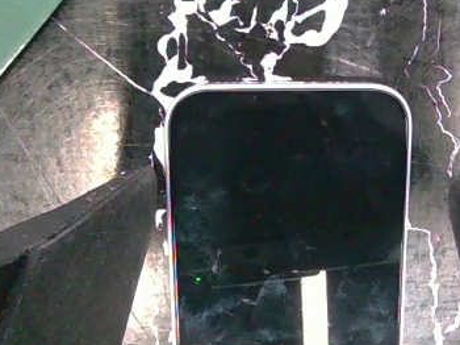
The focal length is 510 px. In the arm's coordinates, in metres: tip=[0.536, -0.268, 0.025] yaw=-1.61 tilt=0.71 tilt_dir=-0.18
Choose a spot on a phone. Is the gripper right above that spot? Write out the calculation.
Phone: at (287, 173)
Going straight down, the gripper lands at: (300, 176)
Offset right in the image ≈ -0.004 m
Offset up in the image ≈ 0.001 m
Image right, in the arm's axes = (cos(yaw), sin(yaw)) = (cos(-1.61), sin(-1.61)) = (-0.039, -0.999)
Image up, in the arm's axes = (-sin(yaw), cos(yaw)) = (0.999, -0.039)
Move = offset right × image right + offset up × image up = -0.004 × (-0.039, -0.999) + 0.001 × (0.999, -0.039) = (0.001, 0.004) m
New position = tip + move = (0.536, -0.268) + (0.001, 0.004) = (0.537, -0.264) m
Length of the move = √(0.001² + 0.004²) = 0.004 m
Lined up (within 0.02 m)? 0.004 < 0.02, so yes
